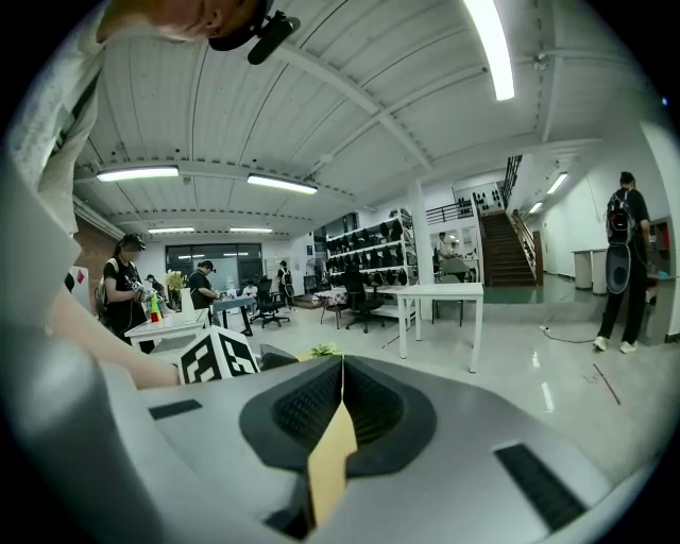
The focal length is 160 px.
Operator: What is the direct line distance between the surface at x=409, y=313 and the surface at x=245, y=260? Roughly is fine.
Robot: Around 184 in.
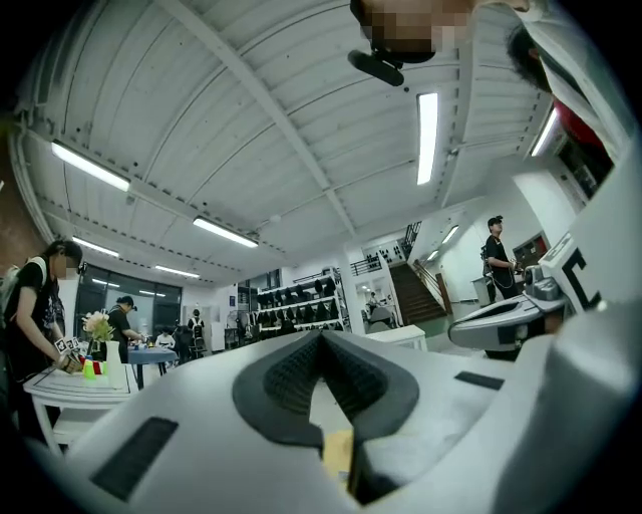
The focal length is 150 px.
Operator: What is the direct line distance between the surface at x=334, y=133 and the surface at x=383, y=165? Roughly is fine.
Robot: Around 36 in.
